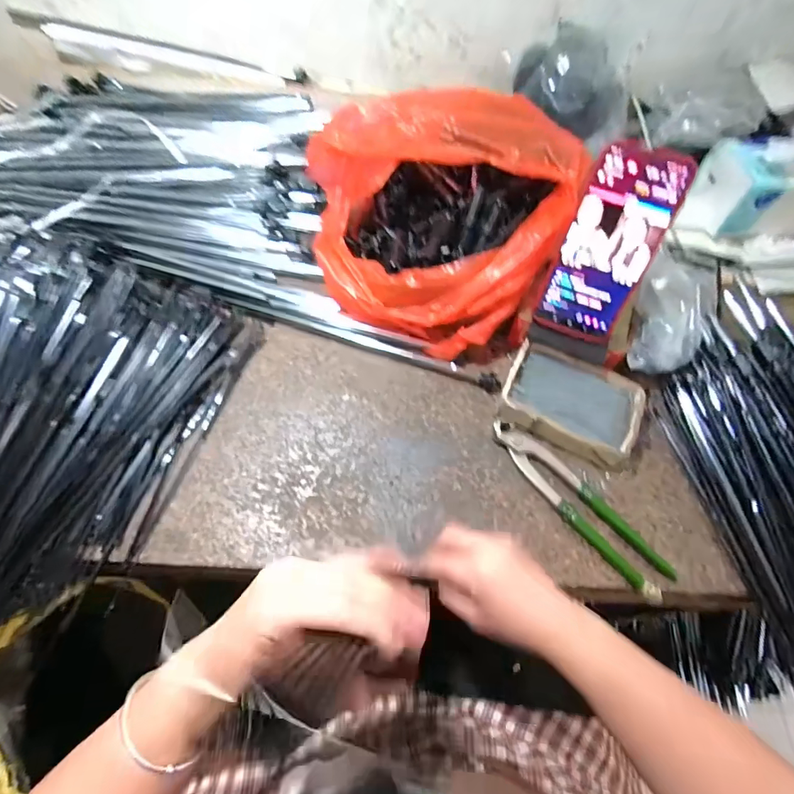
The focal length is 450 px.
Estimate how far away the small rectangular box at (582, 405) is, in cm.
46.1
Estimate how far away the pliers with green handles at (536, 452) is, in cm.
42.5
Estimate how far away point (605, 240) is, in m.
0.407
